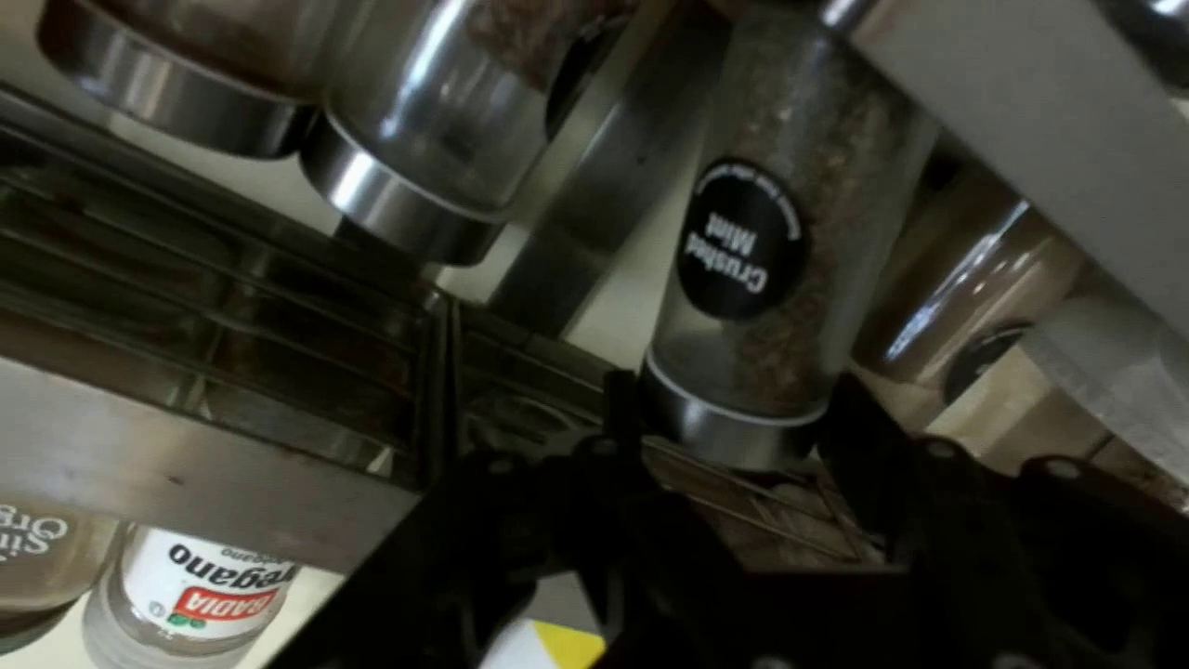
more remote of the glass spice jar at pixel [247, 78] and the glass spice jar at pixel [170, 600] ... The glass spice jar at pixel [170, 600].
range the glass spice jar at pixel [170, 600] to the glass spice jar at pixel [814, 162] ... 0.174 meters.
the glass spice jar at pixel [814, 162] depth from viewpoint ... 0.117 meters.
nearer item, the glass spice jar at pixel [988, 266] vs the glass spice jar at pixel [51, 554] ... The glass spice jar at pixel [51, 554].
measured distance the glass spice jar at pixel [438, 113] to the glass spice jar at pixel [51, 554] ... 0.127 meters.
